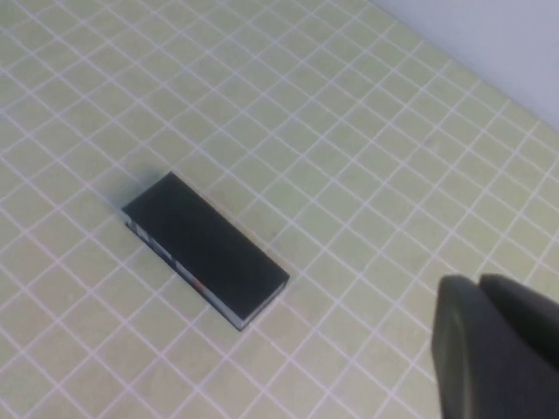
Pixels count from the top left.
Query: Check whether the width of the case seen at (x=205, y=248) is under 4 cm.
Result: No
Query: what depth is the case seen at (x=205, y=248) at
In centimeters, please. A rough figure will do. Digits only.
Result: 53
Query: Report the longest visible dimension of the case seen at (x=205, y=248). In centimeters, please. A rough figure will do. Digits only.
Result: 17
